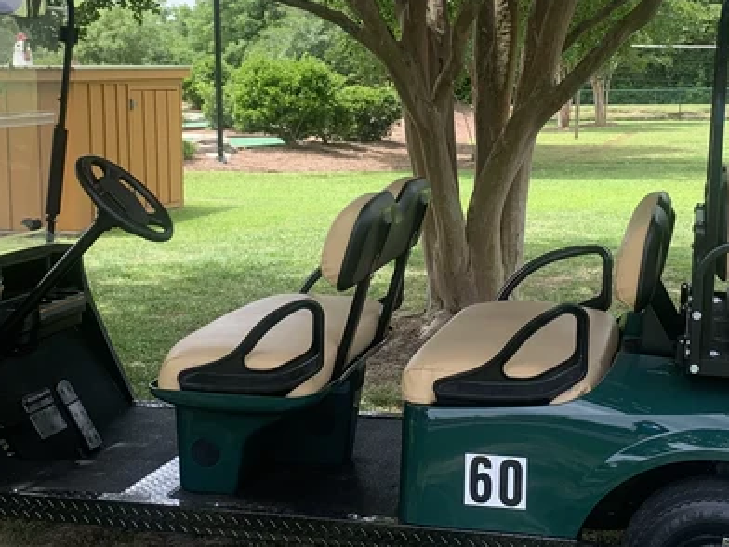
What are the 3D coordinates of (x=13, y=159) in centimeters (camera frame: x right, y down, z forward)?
(-112, -37, 430)

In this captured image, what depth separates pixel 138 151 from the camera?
491 inches

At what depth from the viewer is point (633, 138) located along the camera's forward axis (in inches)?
1024

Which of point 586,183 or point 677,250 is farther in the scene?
point 586,183

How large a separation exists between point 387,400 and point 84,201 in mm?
4891

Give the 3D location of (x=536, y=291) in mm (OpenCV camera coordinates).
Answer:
(1101, 113, 8509)

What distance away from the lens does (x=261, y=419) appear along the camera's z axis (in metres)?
3.70

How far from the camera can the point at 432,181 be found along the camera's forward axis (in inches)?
263

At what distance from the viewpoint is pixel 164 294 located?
331 inches

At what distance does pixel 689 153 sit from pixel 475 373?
2013cm

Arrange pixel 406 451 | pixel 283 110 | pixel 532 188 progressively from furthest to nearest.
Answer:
pixel 283 110, pixel 532 188, pixel 406 451

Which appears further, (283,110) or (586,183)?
(283,110)

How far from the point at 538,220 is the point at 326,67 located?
8820 mm

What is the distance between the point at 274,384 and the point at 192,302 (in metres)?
4.59

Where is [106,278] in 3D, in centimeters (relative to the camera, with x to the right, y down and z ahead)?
(-172, 3, 899)

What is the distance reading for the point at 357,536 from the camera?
11.5ft

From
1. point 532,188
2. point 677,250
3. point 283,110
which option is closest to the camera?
point 677,250

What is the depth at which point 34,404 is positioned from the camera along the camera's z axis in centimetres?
415

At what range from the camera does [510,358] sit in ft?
11.2

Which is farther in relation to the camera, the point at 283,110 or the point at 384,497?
the point at 283,110

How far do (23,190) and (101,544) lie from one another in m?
1.16

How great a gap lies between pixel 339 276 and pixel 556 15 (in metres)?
2.77

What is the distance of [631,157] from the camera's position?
21.4 meters
